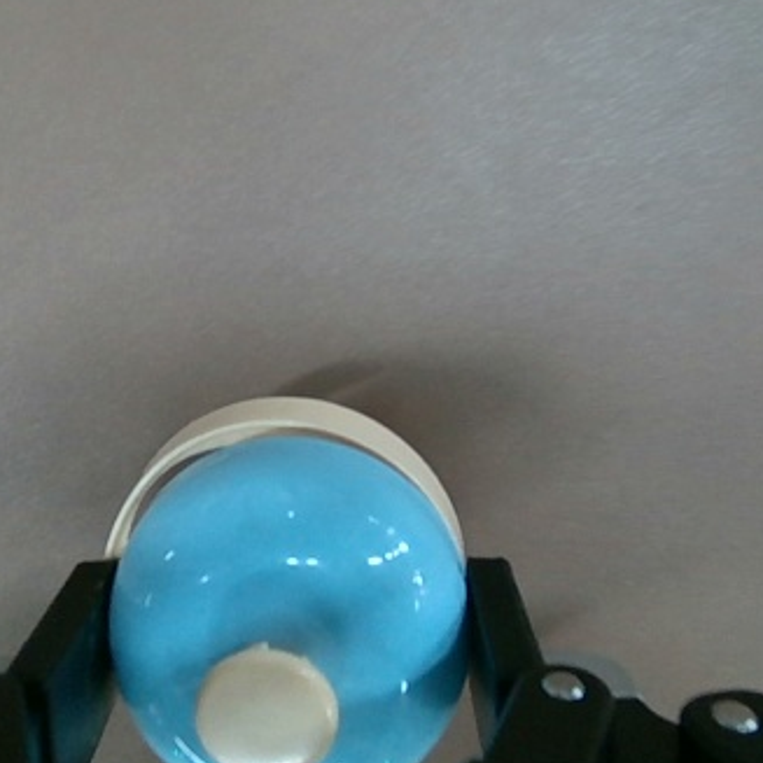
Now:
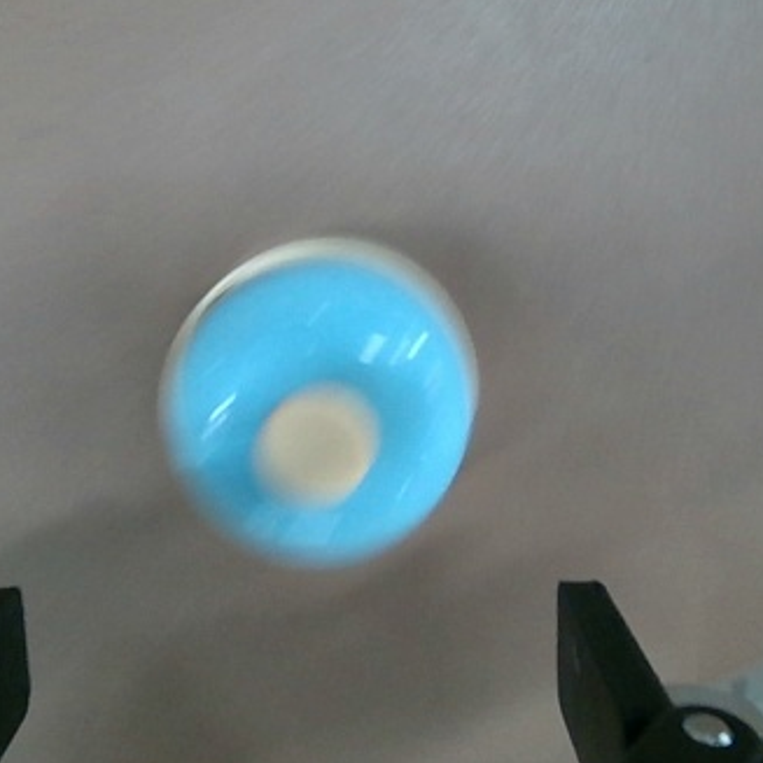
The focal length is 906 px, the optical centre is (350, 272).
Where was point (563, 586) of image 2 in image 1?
on the gripper
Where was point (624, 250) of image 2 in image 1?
[609, 416]
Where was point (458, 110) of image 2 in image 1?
[432, 257]
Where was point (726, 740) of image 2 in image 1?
on the gripper
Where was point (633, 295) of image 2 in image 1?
[619, 466]
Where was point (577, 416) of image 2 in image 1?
[554, 598]
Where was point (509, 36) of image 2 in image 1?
[489, 180]
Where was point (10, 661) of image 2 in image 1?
on the gripper
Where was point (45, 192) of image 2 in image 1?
out of view
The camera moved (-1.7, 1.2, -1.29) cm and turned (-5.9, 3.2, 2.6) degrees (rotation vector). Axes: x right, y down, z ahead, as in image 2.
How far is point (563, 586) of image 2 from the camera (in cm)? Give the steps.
Match in image 1: it moves with the camera, so can't triangulate
Estimated depth ≈ 14.5 cm
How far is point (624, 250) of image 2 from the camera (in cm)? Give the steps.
Match in image 1: (609, 416)
Lens distortion: small
Without the rotation = (609, 416) rotated by (5.9, -3.2, -2.6) degrees = (557, 310)
Disparity in x = 557 - 624 = -67 px
Pixels from centre = 557 - 350 = 207 px
Depth = (focal length × move right - pixels from centre × move ahead) / disparity = (906 × (-1.7) - 207 × (-1.29)) / (-67) = (-1540.2 - (-267.03)) / (-67) = -1273.17 / (-67) = 19.0 cm
